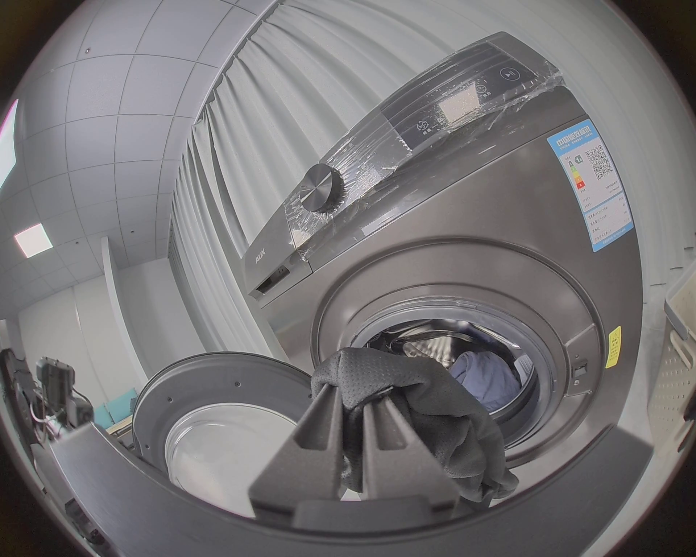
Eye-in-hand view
<question>Which of the two, pixel [408, 179] or pixel [209, 262], is further from the camera?</question>
<answer>pixel [209, 262]</answer>
<question>How much more remote from the camera is pixel [237, 196] than pixel [438, 259]?</question>
<answer>approximately 0.956 m</answer>
<question>How far away from the viewer does pixel [384, 170] sit?</question>
<answer>approximately 0.168 m</answer>
<question>Pixel [203, 390] is how far from the camera?</question>
<answer>approximately 0.229 m</answer>
<question>pixel [198, 181] further than 0.7 m from cam
(yes/no)</question>
<answer>yes</answer>
<question>Kindly provide the distance between pixel [237, 196] and pixel [408, 179].</question>
<answer>approximately 1.371 m</answer>
